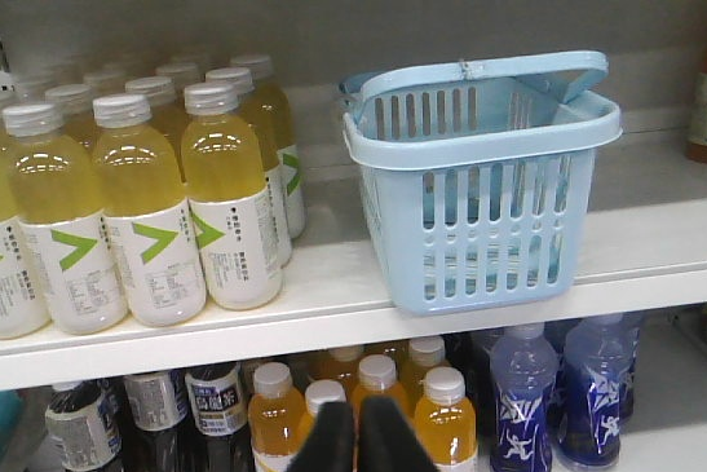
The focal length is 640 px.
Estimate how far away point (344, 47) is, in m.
0.785
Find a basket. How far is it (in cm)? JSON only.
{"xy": [474, 233], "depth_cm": 48.2}
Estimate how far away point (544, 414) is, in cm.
70.1
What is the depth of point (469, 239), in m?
0.480
